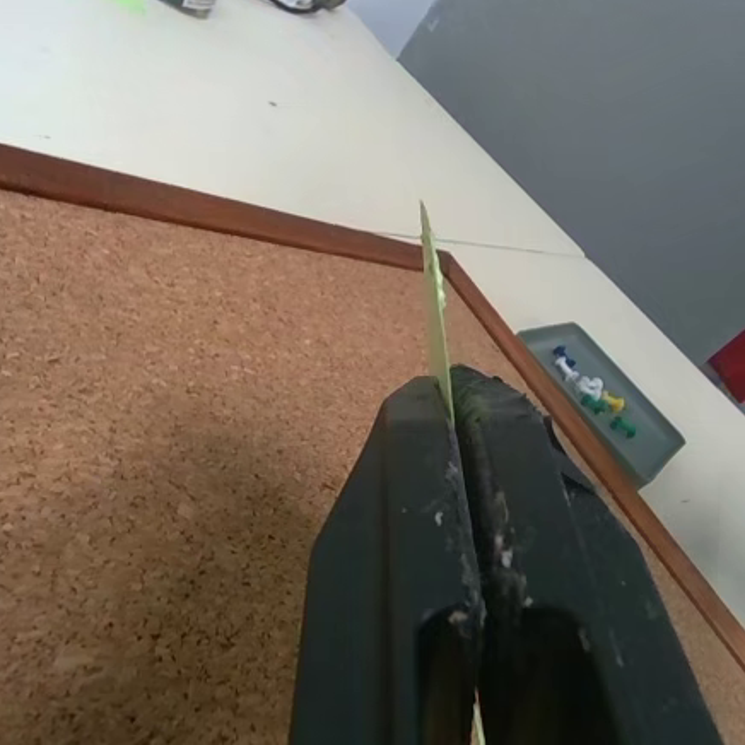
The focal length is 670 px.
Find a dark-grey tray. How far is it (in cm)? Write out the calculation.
Position in the image: (646, 431)
Edge pixels: (549, 324), (663, 465)
Apparent span = √((663 - 549)² + (465 - 324)²) = 181 px
Real span ≈ 9.6 cm
Distance = focal length · real span / apparent span = 670 · 9.6 / 181 = 35.5 cm
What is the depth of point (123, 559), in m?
0.12
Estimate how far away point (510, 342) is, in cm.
30.6
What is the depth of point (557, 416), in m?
0.28
